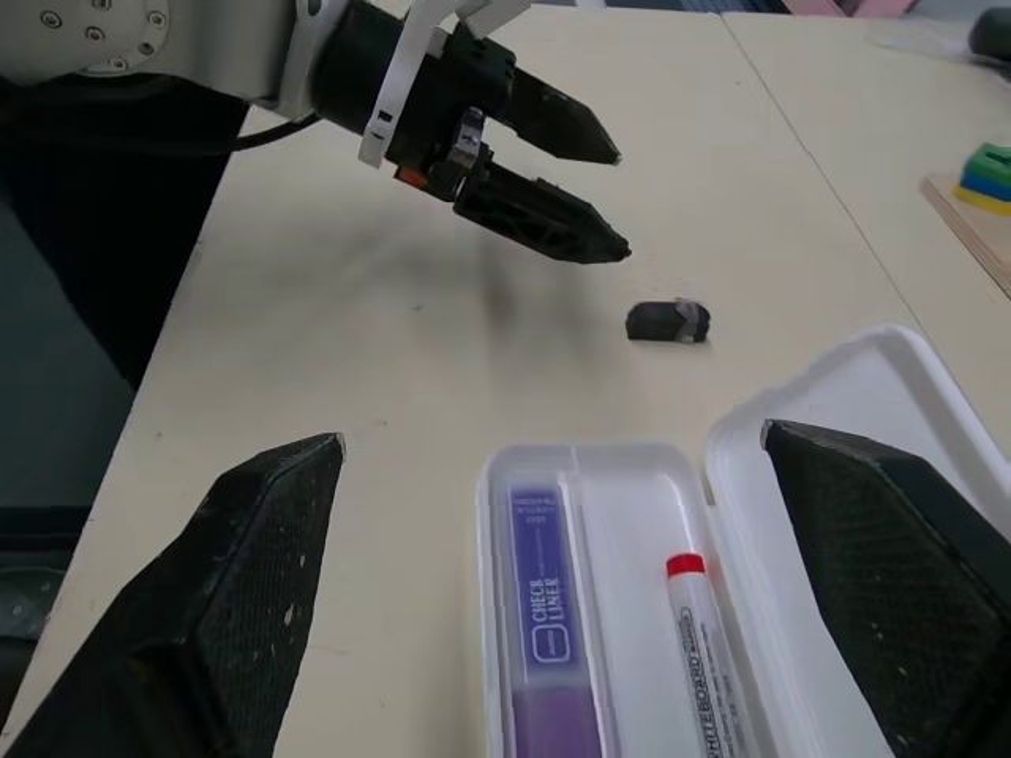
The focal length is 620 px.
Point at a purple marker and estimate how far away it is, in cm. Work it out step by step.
Pixel: (548, 670)
Edges: (510, 625), (579, 620)
Size in pixels = √((579 − 510)² + (625 − 620)²) = 69 px
Physical size ≈ 2.4 cm
Depth = focal length × physical size ÷ size in pixels = 620 × 2.4 ÷ 69 = 21.6 cm
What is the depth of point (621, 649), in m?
0.22
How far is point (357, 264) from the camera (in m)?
0.33
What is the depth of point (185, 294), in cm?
30.8
